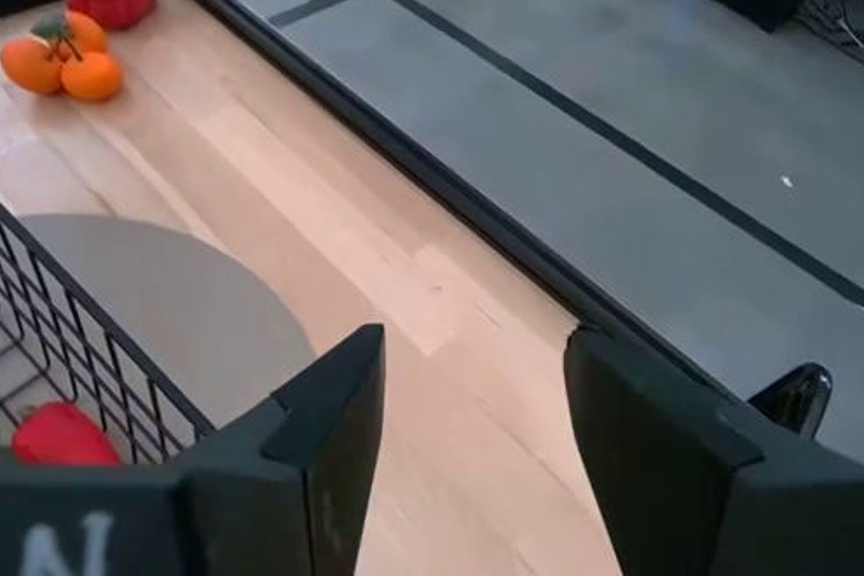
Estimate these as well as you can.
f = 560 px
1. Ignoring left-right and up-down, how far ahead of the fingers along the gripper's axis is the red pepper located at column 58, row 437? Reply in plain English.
Measured along the approach axis, the fingertips are short of the red pepper located at column 58, row 437 by 13.6cm.
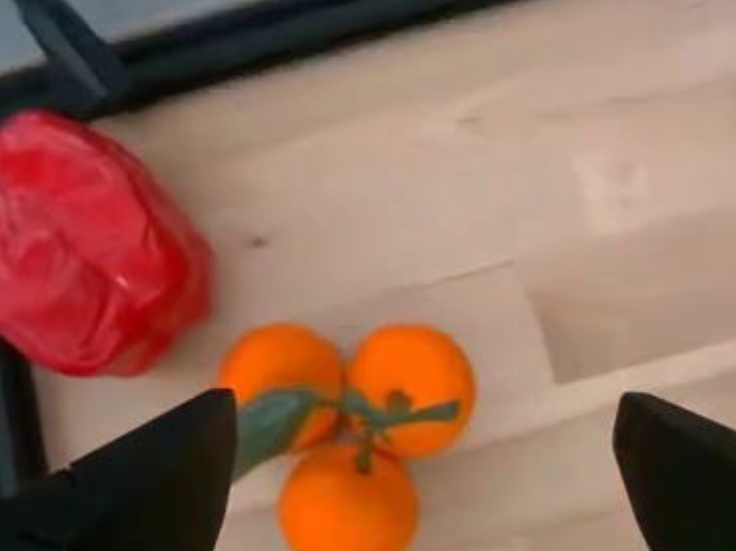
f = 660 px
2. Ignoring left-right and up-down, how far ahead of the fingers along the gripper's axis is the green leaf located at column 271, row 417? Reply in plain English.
Measured along the approach axis, the fingertips are short of the green leaf located at column 271, row 417 by 8.6cm.
